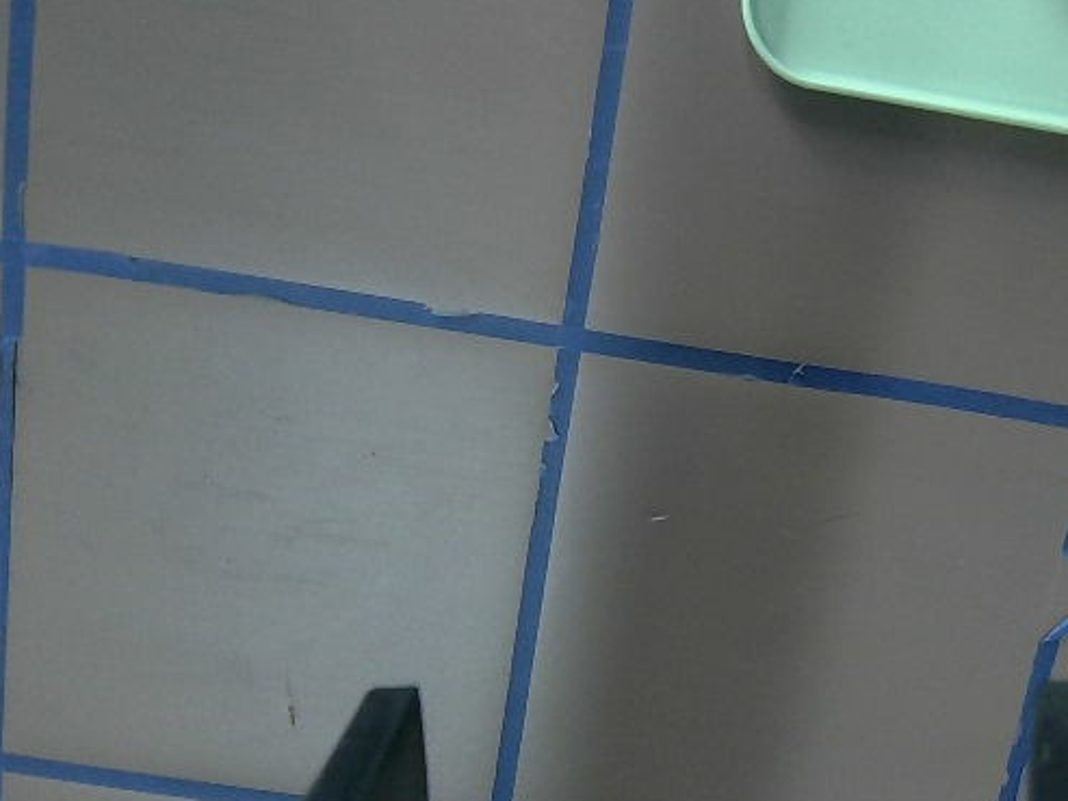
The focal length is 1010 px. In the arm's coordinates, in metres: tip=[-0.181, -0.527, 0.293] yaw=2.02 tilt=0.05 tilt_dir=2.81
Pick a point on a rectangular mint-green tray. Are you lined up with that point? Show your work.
Rectangular mint-green tray: pixel (1036, 37)
Spot straight below the gripper: (669, 445)
Offset right in the picture: about 0.151 m
Offset up in the picture: about 0.166 m
Picture right, in the arm's axes = (cos(yaw), sin(yaw)) = (cos(2.02), sin(2.02)) = (-0.434, 0.901)
Picture up, in the arm's axes = (-sin(yaw), cos(yaw)) = (-0.901, -0.434)
Move = offset right * picture right + offset up * picture up = 0.151 * (-0.434, 0.901) + 0.166 * (-0.901, -0.434) = (-0.215, 0.064) m
New position = tip + move = (-0.181, -0.527) + (-0.215, 0.064) = (-0.396, -0.463) m
Length of the move = sqrt((-0.215)^2 + 0.064^2) = 0.224 m
Lined up (within 0.02 m)? 0.224 >= 0.02, so no
